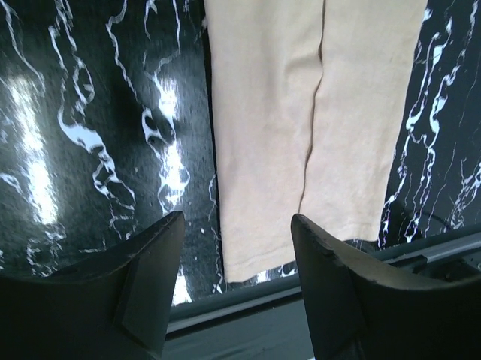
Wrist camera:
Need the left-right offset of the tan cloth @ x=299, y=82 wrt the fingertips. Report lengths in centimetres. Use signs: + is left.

-5.2

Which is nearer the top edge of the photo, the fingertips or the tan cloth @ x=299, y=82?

the tan cloth @ x=299, y=82

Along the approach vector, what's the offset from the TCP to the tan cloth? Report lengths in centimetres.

15.5

